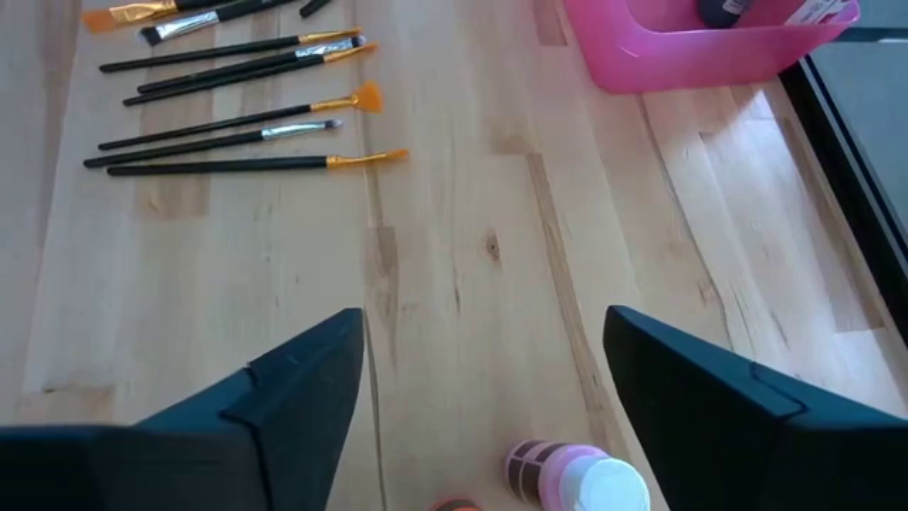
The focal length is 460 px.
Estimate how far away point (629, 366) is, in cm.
9.5
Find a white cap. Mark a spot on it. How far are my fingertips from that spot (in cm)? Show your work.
Where the fingertips would meet: pixel (496, 329), depth ≈ 10.9 cm
White cap: pixel (603, 484), depth ≈ 16.2 cm
Forward = object depth - fingertip depth = 16.2 - 10.9 = 5.3 cm
Right of the fingertips ≈ 4.3 cm
Down from the fingertips ≈ 6.4 cm
Distance = √(forward² + right² + down²) = √(5.3² + 4.3² + 6.4²) = 9.4 cm
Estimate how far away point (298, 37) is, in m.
0.329
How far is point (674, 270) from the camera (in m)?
0.309
